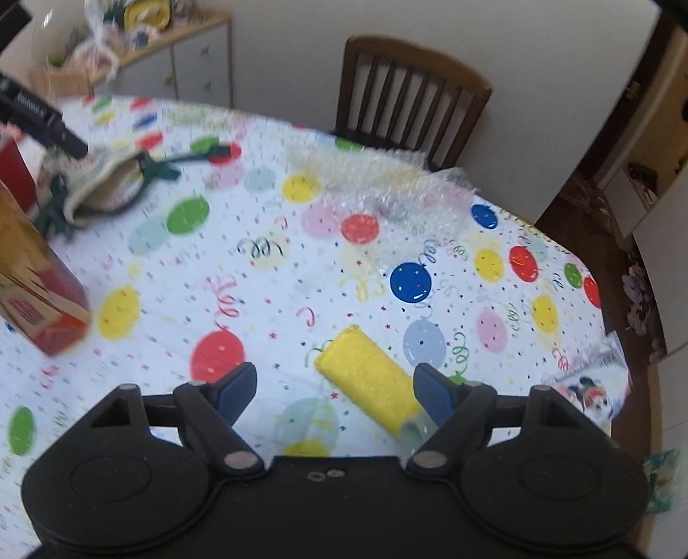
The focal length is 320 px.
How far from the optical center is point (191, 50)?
25.73 inches

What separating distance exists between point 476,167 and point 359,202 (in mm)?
867

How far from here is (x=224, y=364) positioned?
216 mm

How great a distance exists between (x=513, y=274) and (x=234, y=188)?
30.4 centimetres

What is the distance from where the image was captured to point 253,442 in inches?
7.50

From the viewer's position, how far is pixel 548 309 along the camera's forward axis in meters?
0.285

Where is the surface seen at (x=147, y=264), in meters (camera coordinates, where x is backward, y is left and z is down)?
(-0.248, 0.169, -0.026)

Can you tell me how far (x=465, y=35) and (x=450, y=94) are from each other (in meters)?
0.198

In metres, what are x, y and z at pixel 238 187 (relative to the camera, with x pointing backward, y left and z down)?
(-0.308, 0.103, -0.109)

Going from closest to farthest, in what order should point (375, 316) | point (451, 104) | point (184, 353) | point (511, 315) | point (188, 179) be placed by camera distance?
point (184, 353)
point (375, 316)
point (511, 315)
point (188, 179)
point (451, 104)

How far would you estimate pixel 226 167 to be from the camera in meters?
0.322

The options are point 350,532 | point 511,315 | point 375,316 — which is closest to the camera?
point 350,532

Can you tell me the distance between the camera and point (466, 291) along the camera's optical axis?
11.01 inches

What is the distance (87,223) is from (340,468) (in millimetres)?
348

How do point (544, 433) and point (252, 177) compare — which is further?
point (252, 177)

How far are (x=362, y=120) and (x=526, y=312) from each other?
0.885 m

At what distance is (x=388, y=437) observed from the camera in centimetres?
20.4

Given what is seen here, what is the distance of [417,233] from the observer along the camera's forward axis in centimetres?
30.7

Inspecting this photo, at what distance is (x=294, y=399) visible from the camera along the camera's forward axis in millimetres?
210

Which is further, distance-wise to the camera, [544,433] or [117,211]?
[117,211]

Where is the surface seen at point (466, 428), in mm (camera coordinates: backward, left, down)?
(-73, -33, 35)

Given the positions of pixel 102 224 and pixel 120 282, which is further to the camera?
pixel 102 224

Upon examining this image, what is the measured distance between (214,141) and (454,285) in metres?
0.325
